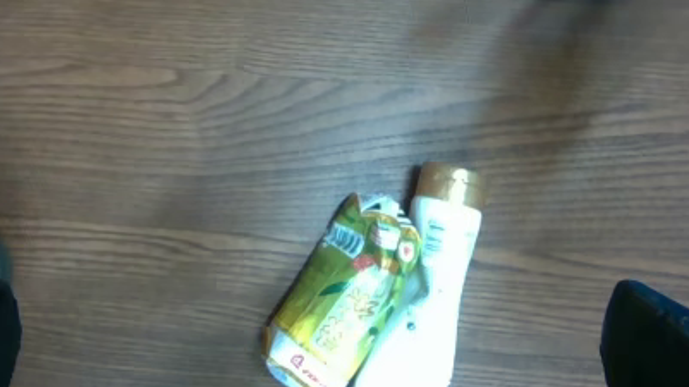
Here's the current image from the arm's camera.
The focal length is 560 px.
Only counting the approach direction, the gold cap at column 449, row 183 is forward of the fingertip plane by 24.8 centimeters.
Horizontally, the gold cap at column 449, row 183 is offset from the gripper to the right.
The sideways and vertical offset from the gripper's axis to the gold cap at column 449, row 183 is 9.9 centimeters right and 13.5 centimeters down.
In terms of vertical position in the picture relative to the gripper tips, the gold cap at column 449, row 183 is further up.
